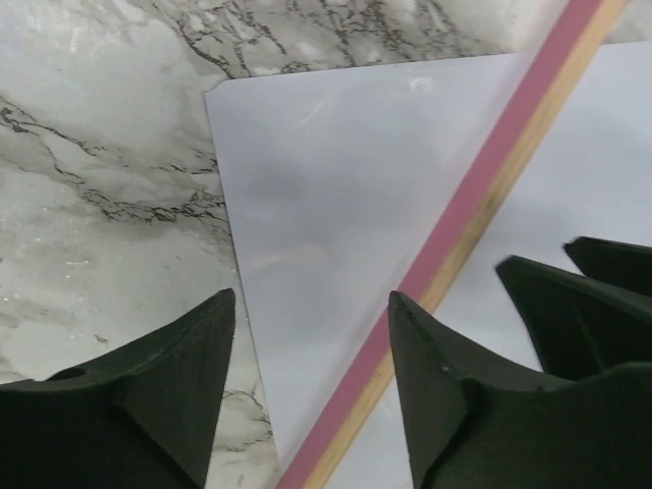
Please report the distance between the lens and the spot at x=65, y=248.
16.2 cm
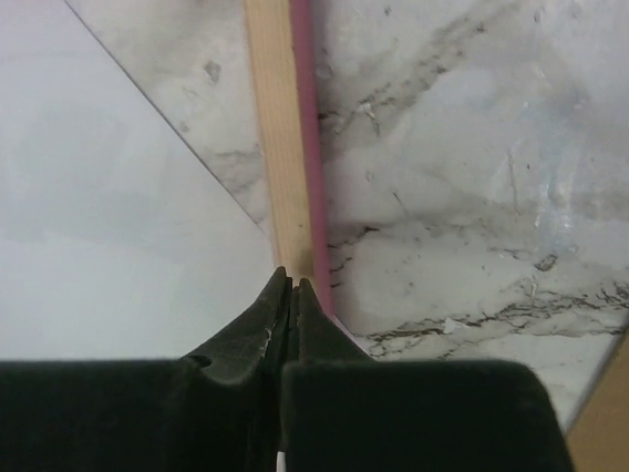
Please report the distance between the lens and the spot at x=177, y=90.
16.3 cm
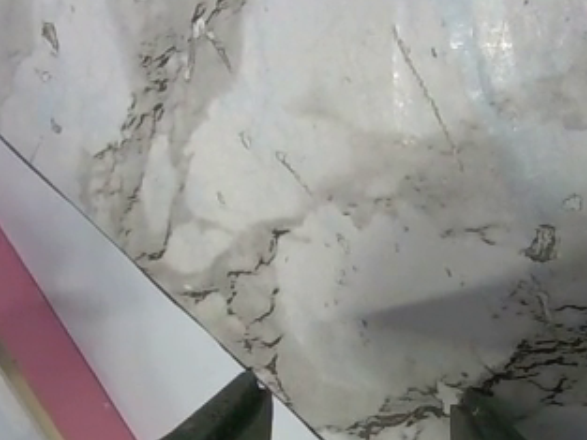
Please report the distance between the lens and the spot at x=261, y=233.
17.0 cm
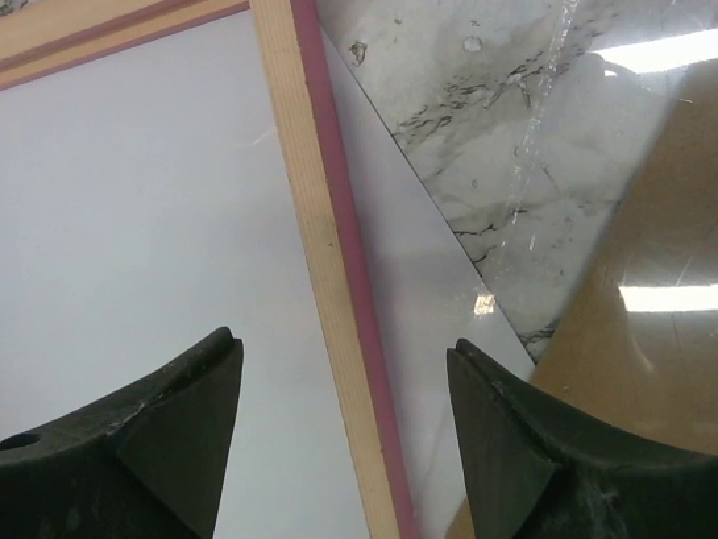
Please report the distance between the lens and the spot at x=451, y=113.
18.6 cm
